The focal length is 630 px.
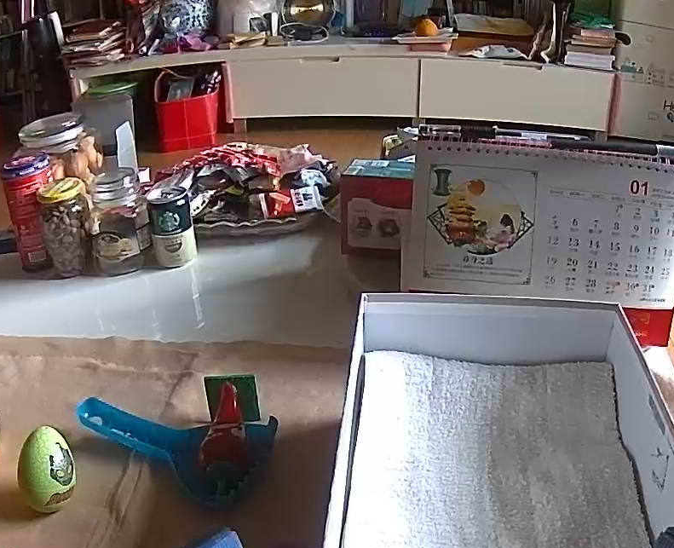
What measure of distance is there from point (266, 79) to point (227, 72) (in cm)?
15.7

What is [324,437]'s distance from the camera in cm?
50.0

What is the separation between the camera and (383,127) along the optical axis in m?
2.357

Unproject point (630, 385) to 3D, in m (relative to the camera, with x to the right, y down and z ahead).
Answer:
(0.202, 0.074, 0.403)

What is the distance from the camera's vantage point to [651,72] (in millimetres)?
2168

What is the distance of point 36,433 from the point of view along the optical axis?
0.431m

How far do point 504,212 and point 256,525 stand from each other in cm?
31.9

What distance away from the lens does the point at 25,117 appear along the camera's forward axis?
2.775 m

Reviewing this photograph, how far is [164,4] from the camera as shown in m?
2.375

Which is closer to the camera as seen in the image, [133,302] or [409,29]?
[133,302]

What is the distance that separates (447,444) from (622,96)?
222.1 cm

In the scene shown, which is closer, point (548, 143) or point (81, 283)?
point (548, 143)

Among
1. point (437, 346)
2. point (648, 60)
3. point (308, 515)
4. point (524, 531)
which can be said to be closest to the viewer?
point (524, 531)

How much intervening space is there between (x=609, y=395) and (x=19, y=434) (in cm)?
51.2

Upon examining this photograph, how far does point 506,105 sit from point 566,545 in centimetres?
209.5

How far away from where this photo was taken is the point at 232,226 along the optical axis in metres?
0.825

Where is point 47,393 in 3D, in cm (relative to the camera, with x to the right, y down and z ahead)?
(-29.1, 10.4, 57.8)

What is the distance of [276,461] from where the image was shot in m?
0.477

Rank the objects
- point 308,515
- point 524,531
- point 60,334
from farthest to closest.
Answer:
1. point 60,334
2. point 308,515
3. point 524,531

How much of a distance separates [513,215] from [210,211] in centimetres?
45.5

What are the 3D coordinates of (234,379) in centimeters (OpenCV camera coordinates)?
(-8.4, 8.3, 51.0)

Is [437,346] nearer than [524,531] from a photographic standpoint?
No

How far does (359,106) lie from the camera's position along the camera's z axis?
2320mm
